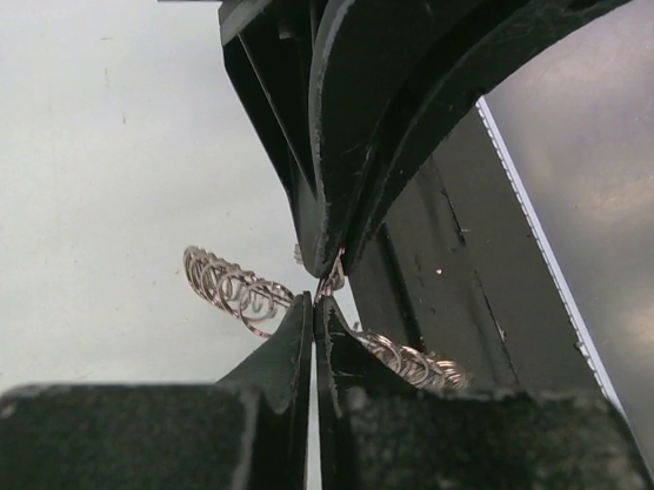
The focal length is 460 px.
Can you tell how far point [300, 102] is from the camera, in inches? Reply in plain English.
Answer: Point [300, 102] appears at a camera distance of 4.9 in.
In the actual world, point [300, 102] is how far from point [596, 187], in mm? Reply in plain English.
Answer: Point [300, 102] and point [596, 187] are 369 mm apart.
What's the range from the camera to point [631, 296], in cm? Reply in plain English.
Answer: Point [631, 296] lies at roughly 36.9 cm from the camera.
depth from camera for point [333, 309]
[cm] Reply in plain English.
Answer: From where the picture was taken, point [333, 309] is about 12.6 cm away.
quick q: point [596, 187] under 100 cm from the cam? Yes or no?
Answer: Yes
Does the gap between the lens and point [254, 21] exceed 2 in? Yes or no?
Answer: Yes
